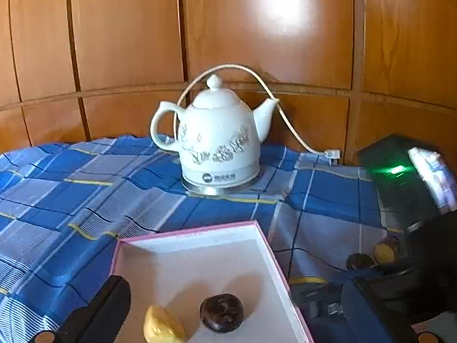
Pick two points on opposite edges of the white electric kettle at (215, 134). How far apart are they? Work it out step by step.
True size: about 20.3 cm
Edge pixels: (156, 111), (259, 152)
Apparent size = sqrt((259 - 156)^2 + (152 - 111)^2) = 111 px
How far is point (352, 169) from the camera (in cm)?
58.2
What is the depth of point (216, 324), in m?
0.256
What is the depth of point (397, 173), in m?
0.133
